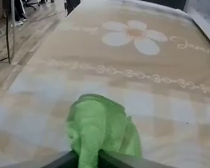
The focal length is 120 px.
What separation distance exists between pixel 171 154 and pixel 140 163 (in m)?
0.09

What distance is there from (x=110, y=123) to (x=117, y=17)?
0.36 m

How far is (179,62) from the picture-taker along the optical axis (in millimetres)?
246

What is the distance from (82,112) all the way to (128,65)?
0.15 meters

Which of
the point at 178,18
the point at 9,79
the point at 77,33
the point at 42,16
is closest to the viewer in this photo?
the point at 77,33

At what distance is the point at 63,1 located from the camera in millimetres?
2855

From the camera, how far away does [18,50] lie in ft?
4.75

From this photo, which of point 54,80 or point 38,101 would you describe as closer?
point 38,101

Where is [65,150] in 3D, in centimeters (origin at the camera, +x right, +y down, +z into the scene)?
(-4.5, 8.0, 12.7)

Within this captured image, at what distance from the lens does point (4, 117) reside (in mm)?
143

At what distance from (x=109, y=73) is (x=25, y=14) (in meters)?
3.31

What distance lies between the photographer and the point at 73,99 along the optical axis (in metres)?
0.17

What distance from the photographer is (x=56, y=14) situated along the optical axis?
226.1cm

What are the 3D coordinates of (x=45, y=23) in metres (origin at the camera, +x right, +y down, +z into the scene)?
(-1.091, -1.159, 1.983)

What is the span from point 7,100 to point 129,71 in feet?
0.72

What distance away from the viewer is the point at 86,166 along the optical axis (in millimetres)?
88

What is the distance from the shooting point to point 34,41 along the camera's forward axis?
1.59m

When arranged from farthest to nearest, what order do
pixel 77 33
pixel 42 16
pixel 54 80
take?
pixel 42 16
pixel 77 33
pixel 54 80

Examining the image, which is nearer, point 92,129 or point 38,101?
point 92,129

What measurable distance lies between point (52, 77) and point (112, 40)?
163 millimetres

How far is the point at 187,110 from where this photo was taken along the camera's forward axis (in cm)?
17.4

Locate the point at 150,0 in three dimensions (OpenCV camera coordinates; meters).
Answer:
(0.211, -0.372, 0.480)

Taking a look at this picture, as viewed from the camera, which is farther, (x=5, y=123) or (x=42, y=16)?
(x=42, y=16)
